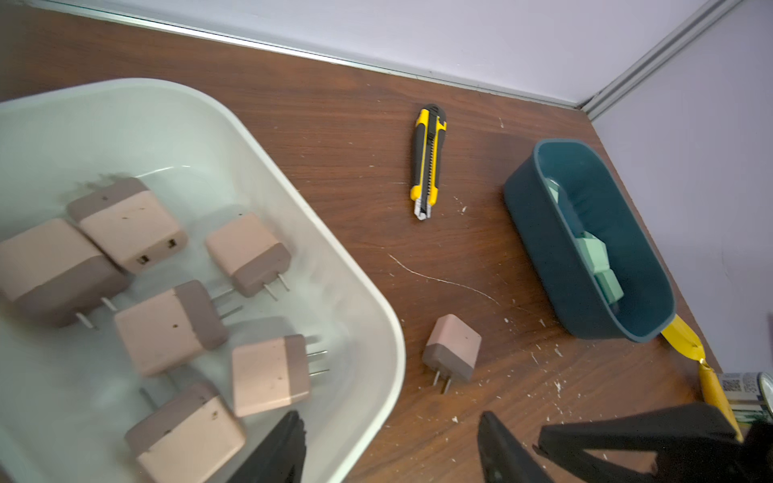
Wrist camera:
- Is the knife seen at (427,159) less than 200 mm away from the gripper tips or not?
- No
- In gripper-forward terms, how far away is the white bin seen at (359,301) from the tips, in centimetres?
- Approx. 9.6 cm
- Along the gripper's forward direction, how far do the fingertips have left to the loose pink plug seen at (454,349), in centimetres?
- Approx. 11.6 cm
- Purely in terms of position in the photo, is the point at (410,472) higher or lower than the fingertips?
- Lower
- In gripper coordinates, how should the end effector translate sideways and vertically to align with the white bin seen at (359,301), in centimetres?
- Left: 1.9 cm, then down: 2.1 cm
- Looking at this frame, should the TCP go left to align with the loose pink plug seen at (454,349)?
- No
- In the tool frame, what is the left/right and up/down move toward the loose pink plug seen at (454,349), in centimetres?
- Right: 5.8 cm, then down: 8.1 cm
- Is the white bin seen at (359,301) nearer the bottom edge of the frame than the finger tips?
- No
